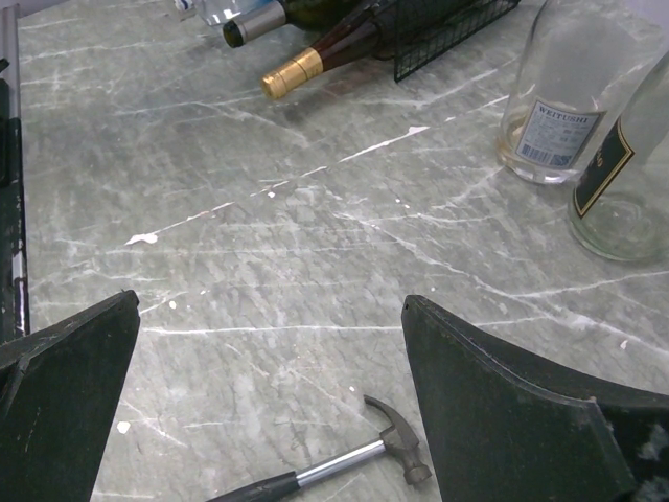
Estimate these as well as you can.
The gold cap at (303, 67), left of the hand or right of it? Right.
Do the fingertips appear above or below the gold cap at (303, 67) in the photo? Below.
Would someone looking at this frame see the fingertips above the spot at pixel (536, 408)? Yes.
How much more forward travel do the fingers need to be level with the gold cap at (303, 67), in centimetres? 36.0 cm.
